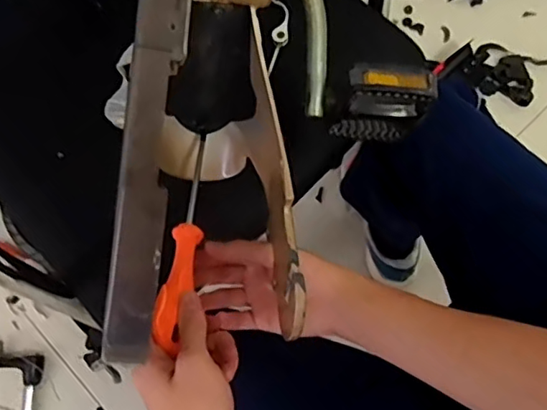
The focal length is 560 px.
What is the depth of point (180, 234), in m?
0.46
